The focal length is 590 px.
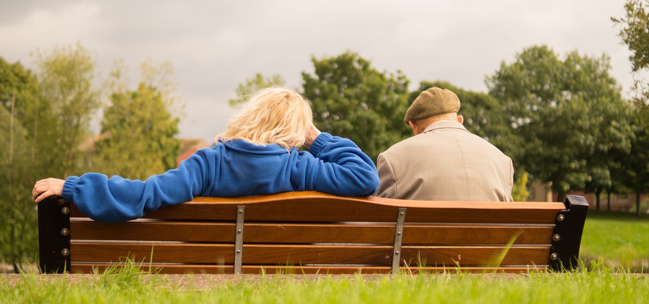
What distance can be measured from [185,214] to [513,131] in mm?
38361

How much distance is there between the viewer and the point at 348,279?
310 centimetres

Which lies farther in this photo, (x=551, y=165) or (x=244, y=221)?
(x=551, y=165)

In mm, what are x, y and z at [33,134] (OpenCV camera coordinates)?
(-14356, -862, 29016)

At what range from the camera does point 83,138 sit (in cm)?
2870

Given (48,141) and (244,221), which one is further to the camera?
(48,141)

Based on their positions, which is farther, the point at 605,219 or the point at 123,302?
the point at 605,219

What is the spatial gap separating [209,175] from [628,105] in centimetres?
1071

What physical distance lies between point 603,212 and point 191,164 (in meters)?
49.4

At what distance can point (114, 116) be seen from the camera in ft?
107

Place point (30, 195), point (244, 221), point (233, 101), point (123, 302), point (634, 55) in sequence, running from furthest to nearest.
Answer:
1. point (233, 101)
2. point (30, 195)
3. point (634, 55)
4. point (244, 221)
5. point (123, 302)

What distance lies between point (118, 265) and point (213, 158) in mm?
819

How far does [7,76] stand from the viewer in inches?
1748

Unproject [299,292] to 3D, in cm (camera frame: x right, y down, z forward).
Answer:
(-10, 58, 242)

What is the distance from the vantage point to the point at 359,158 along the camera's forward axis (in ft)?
11.1

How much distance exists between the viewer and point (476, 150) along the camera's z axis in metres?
4.14

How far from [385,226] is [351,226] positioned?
0.20 metres

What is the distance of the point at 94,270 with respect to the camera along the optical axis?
3.35 meters

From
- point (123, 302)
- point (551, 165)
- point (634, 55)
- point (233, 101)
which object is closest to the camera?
point (123, 302)

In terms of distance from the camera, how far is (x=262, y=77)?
32344 millimetres

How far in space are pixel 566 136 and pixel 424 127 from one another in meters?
36.4

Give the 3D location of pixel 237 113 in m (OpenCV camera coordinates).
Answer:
(-0.52, -0.23, 3.53)

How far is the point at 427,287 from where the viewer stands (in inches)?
105
